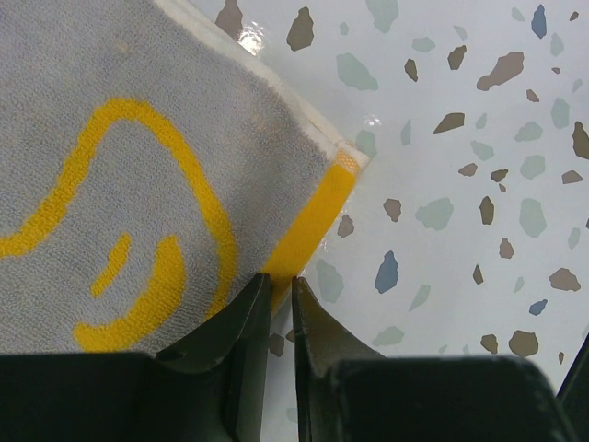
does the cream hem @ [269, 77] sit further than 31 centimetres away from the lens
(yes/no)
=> no
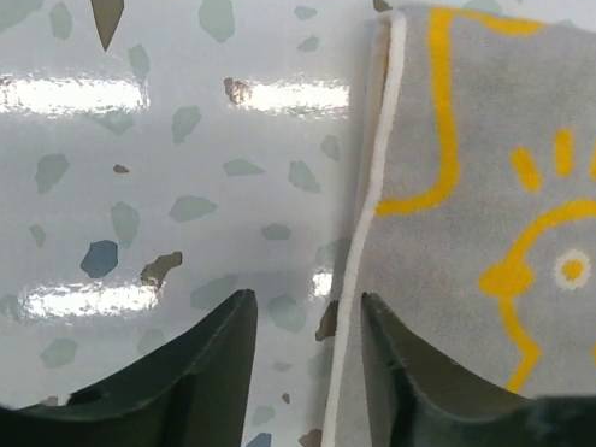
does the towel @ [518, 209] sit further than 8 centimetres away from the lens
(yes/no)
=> yes
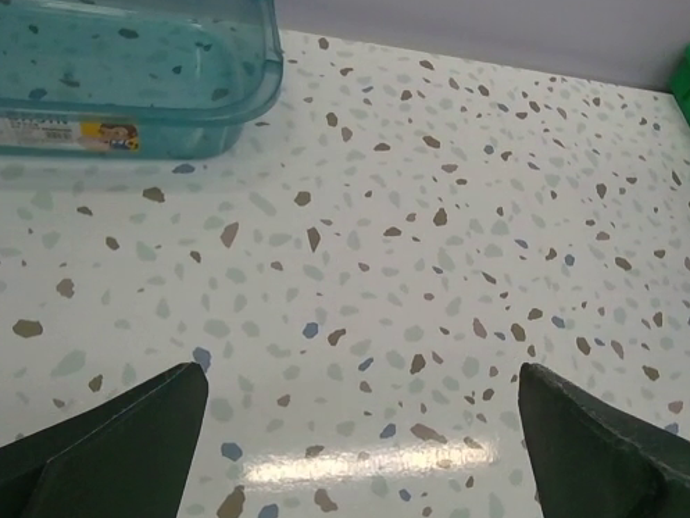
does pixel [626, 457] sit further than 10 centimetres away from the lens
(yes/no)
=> no
